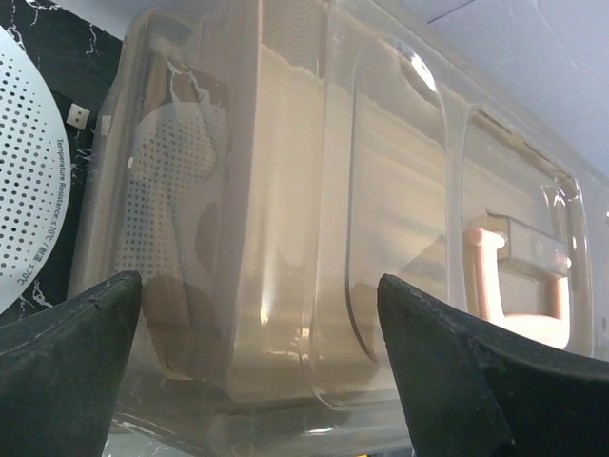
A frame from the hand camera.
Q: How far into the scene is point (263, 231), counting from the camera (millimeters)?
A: 120 mm
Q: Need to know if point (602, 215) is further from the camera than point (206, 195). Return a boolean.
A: true
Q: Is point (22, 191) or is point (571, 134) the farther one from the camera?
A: point (571, 134)
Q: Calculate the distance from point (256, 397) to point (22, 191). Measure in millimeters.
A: 171 mm
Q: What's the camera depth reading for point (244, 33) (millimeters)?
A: 130 mm
